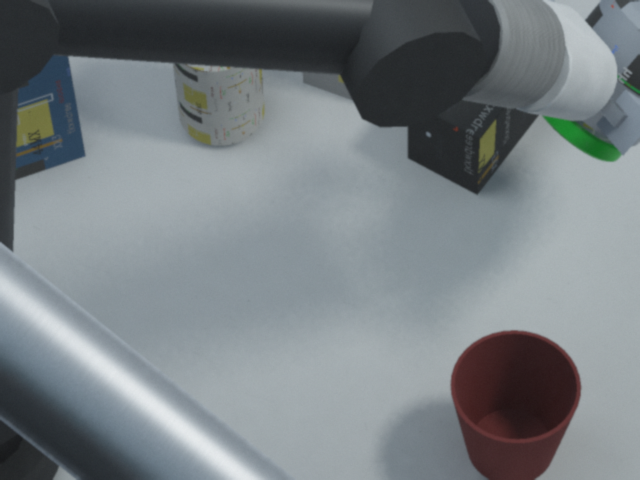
Does the cup located at (514, 402) sit beyond the 1 m mark from the camera?
[a] No
[b] Yes
b
Given the surface at (466, 221) and the surface at (346, 13), return the one farther from the camera.
[a] the surface at (346, 13)
[b] the surface at (466, 221)
b
Depth of the surface at (339, 93) from the viewer?
[a] 9.5 m
[b] 3.3 m
[c] 5.6 m
[d] 2.0 m
d
Need depth of the surface at (191, 460) from the camera.
[a] 0.7 m
[b] 1.3 m
[c] 2.5 m
b
i need the depth for the surface at (501, 398)
[a] 1.2 m
[b] 1.8 m
b
I want to know how far the surface at (31, 469) is from the camera.
[a] 0.4 m
[b] 1.8 m
[c] 0.8 m
[d] 3.8 m
b
